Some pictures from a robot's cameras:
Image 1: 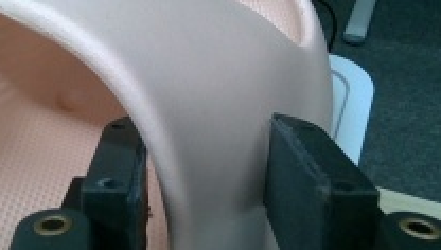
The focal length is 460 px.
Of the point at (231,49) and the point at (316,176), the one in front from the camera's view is the point at (316,176).
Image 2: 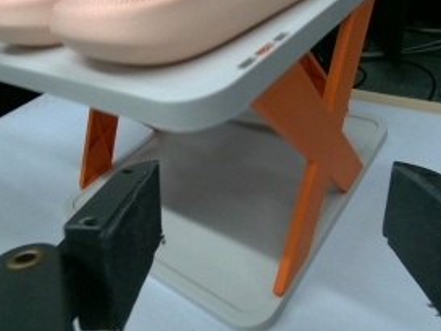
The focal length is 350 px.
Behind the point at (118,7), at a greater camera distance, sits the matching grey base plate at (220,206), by 0.17 m.
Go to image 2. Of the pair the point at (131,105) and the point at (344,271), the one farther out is the point at (344,271).
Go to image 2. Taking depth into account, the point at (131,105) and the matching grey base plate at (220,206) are 0.19 m apart.
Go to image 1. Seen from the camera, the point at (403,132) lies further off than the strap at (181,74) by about 1.25 m.
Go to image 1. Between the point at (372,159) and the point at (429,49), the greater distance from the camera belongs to the point at (429,49).
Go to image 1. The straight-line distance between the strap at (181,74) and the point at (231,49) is 0.02 m.
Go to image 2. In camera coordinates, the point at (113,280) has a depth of 0.07 m.
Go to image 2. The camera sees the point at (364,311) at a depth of 0.23 m.
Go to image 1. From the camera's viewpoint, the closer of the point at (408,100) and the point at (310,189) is the point at (310,189).
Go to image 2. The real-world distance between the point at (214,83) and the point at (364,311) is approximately 0.19 m.
